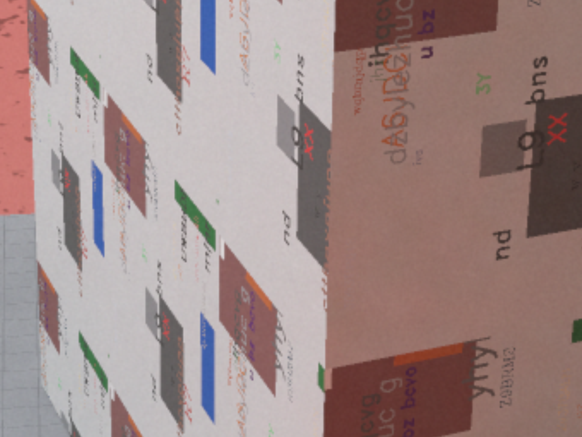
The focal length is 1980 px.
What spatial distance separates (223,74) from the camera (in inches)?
12.81

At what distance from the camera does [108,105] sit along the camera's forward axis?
395mm

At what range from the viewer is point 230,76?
322mm

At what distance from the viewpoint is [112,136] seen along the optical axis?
396 millimetres

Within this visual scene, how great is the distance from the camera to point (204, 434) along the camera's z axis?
36.7 centimetres

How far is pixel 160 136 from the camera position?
0.36 m

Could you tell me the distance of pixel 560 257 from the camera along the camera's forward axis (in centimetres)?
31.0
